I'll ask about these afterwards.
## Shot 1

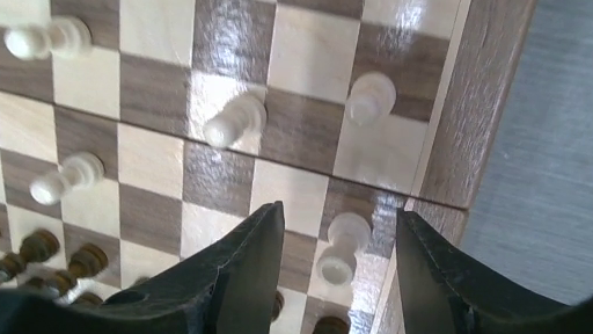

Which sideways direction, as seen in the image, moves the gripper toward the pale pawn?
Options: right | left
left

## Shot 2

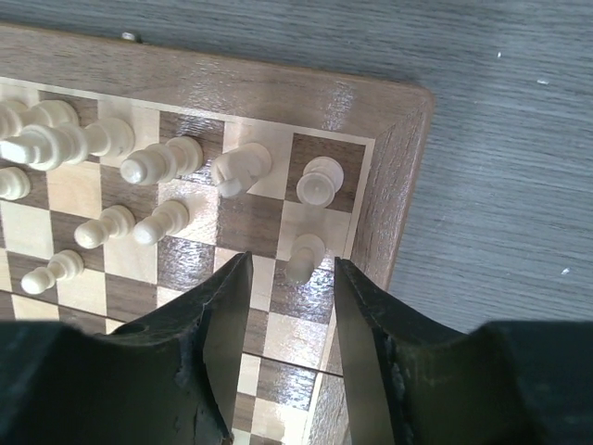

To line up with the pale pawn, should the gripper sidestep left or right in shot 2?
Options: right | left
left

